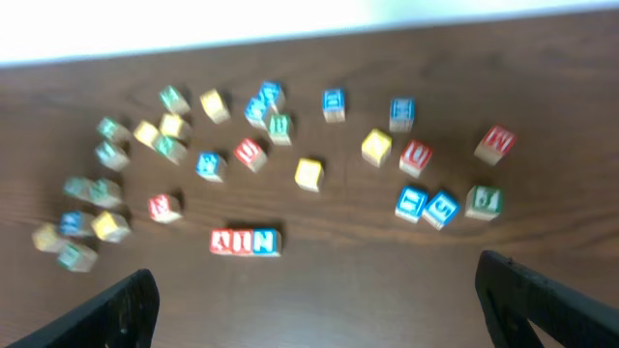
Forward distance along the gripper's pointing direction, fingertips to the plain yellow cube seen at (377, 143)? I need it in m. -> Close to 0.323 m.
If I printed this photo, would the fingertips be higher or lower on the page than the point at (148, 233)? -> The fingertips are lower in the photo.
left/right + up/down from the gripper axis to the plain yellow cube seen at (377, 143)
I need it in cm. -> It's 9.2 cm to the right and 6.6 cm down in the gripper's frame.
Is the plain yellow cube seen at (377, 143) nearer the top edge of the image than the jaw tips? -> Yes.
